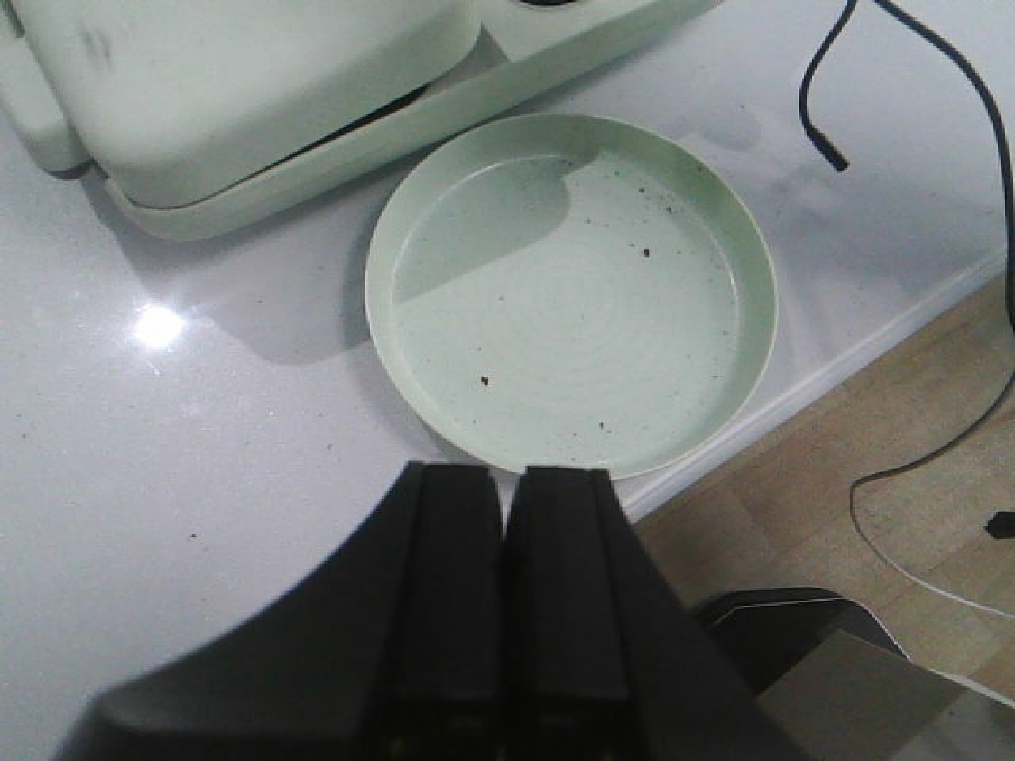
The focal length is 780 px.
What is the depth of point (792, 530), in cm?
108.5
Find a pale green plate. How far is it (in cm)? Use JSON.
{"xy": [573, 284], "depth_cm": 37.4}
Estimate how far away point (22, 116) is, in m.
0.297
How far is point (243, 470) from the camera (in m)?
0.332
